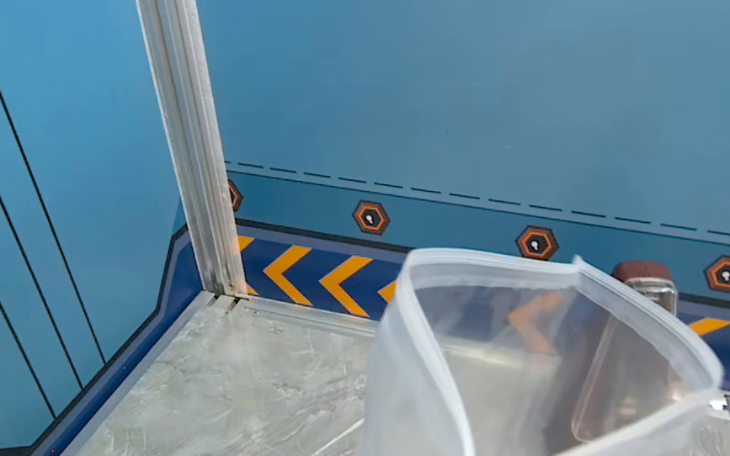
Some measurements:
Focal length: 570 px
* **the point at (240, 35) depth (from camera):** 0.629 m
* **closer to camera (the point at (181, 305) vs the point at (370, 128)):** The point at (370, 128)
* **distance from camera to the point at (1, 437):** 0.519 m
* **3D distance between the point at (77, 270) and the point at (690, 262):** 0.627 m
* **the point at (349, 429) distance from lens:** 0.562 m
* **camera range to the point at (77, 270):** 0.579 m
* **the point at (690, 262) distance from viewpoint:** 0.575 m
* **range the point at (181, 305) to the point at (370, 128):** 0.338 m
